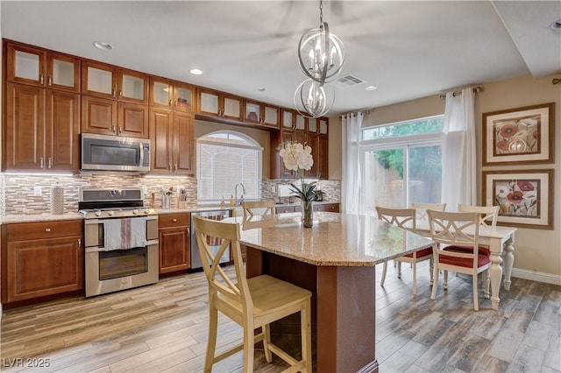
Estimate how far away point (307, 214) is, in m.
2.193
